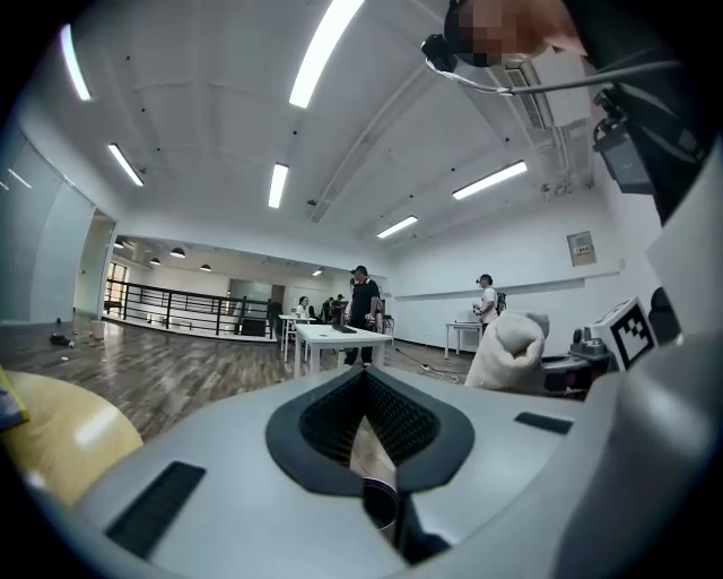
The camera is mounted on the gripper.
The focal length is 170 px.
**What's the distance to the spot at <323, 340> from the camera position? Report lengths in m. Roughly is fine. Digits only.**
1.0

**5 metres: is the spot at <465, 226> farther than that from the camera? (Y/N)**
N

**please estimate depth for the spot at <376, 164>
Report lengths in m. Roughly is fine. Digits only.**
2.7

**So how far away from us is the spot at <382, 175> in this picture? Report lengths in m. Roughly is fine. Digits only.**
2.9

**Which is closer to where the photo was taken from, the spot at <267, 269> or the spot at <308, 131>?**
spot at <308, 131>

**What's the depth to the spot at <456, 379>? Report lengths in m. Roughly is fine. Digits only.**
2.1

